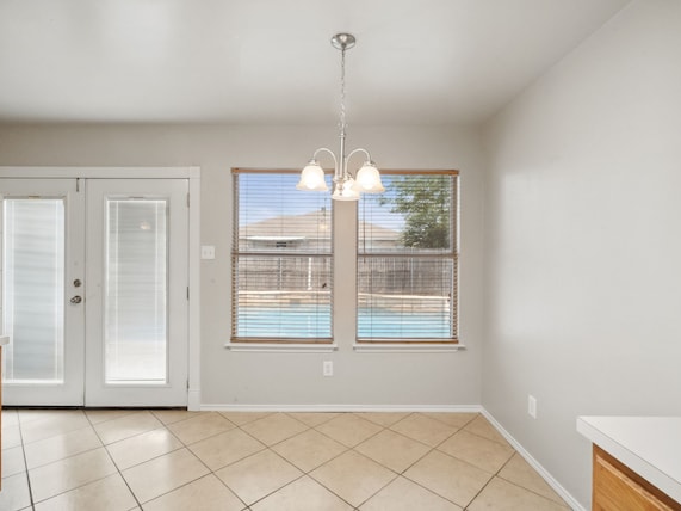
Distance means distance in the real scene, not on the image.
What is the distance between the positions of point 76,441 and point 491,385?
10.2 feet

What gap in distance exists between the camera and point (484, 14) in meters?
1.57

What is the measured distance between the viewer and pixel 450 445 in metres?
2.39

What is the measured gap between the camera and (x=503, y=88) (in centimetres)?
228

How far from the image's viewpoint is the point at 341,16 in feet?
5.13

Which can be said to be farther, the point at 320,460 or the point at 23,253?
the point at 23,253

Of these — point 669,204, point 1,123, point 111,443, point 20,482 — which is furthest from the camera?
point 1,123

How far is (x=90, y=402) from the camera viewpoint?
2.84m

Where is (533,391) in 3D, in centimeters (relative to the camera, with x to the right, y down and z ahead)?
(122, 86, 218)

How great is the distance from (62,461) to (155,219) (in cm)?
179

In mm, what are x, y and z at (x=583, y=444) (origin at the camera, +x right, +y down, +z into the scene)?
(1234, 960, 1751)

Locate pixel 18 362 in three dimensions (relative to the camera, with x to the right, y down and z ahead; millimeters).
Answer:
(-2728, 902, 2821)

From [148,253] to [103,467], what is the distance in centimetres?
155

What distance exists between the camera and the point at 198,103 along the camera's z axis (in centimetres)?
247

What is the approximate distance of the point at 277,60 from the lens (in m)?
1.94

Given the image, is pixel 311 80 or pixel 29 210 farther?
pixel 29 210

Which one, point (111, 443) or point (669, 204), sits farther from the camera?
point (111, 443)

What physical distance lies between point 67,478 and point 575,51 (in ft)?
12.2

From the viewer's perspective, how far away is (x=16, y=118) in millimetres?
2700

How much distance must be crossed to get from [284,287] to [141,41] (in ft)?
6.24

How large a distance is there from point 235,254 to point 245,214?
36cm

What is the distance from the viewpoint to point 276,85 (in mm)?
2218

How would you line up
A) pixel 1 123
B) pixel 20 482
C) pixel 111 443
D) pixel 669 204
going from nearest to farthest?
pixel 669 204 → pixel 20 482 → pixel 111 443 → pixel 1 123
